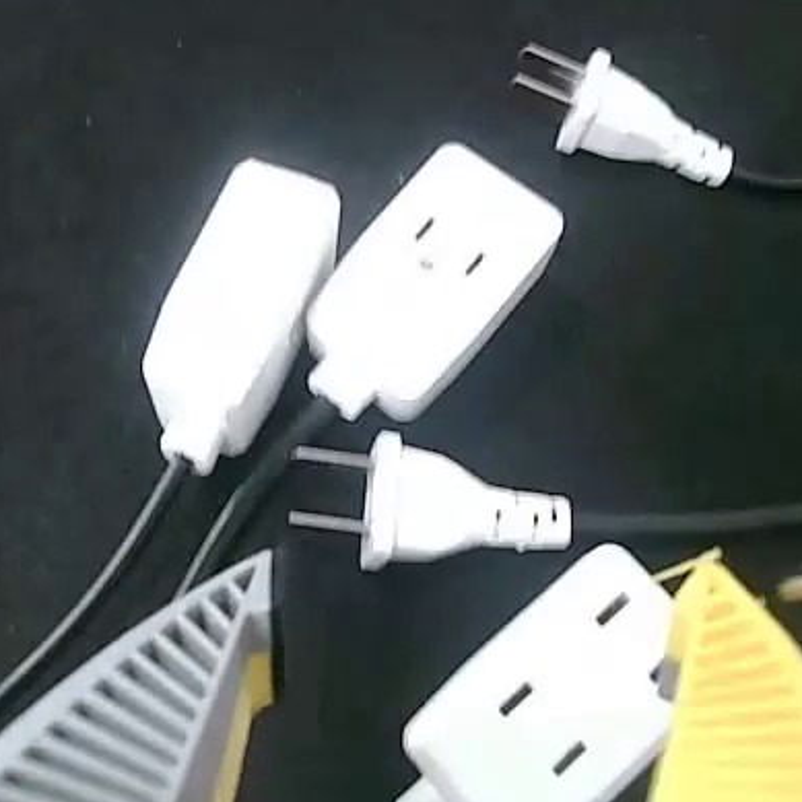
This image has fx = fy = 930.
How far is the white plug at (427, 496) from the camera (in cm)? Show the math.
Real size ~ 2.0 cm
Edges: (422, 450), (434, 556)
Apparent size = sqrt((434 - 422)**2 + (556 - 450)**2) = 107 px
Depth = focal length * real size / apparent size = 930 * 2.0 / 107 = 17.4 cm
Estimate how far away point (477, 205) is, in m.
0.188
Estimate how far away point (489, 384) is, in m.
0.195
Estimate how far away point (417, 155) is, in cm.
21.7
